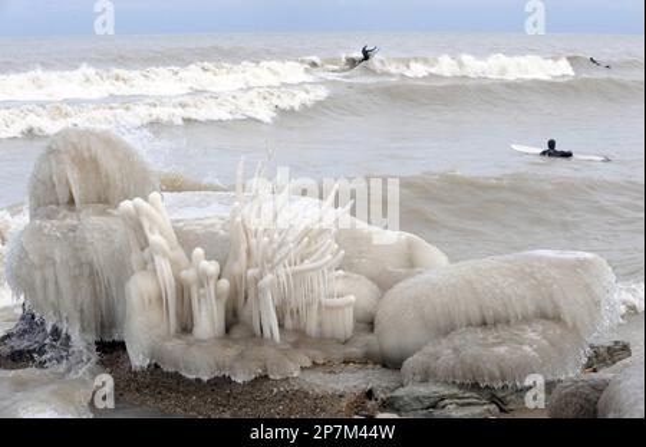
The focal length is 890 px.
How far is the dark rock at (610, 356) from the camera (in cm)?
534.0
